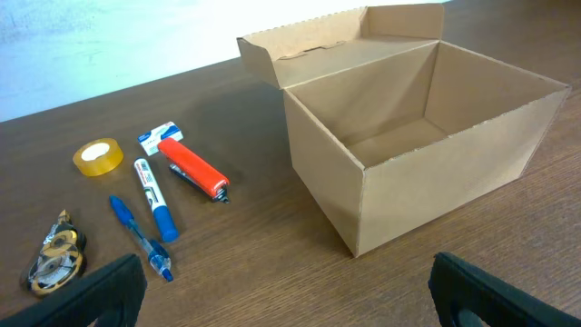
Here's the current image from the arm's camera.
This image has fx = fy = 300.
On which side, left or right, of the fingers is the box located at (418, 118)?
Right, no doubt.
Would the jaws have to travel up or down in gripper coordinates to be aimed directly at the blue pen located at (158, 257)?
For pointing at the blue pen located at (158, 257), the required vertical shift in the gripper's own frame is down.
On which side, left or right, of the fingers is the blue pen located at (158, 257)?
Left, no doubt.
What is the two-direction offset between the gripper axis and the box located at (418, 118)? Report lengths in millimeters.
To line the gripper up with the box located at (418, 118) in its own frame, it should move 166 millimeters to the right and 42 millimeters down.
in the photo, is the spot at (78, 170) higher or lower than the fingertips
In the photo, the spot at (78, 170) appears higher than the fingertips.
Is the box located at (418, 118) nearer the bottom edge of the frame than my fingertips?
No.
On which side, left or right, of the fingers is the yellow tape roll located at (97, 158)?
Left, no doubt.
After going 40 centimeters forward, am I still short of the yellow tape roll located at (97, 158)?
No
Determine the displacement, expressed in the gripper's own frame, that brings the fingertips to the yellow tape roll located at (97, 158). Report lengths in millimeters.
It's 242 millimeters to the left, 82 millimeters down and 261 millimeters forward.
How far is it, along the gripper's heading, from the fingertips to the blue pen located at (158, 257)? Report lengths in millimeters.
127 millimeters along the approach axis.
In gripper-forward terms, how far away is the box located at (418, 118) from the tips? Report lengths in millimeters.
299 millimeters.
